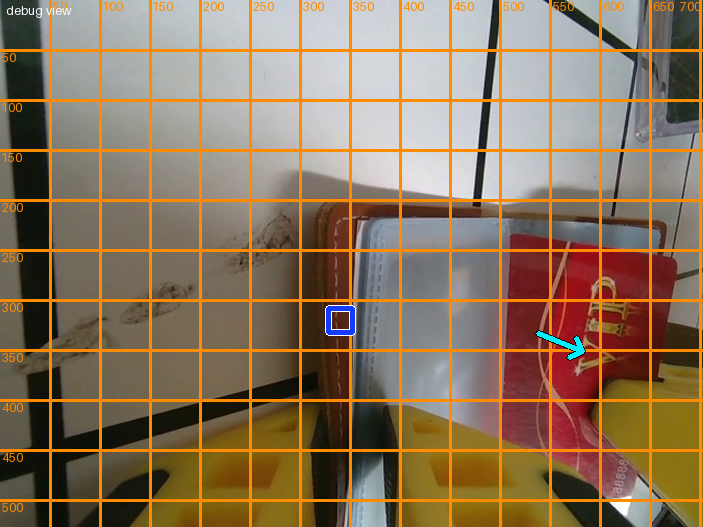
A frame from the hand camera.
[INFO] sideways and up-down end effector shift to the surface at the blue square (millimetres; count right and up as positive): [-3, 27]
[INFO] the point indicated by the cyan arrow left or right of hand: right
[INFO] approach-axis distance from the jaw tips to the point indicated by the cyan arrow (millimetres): 32
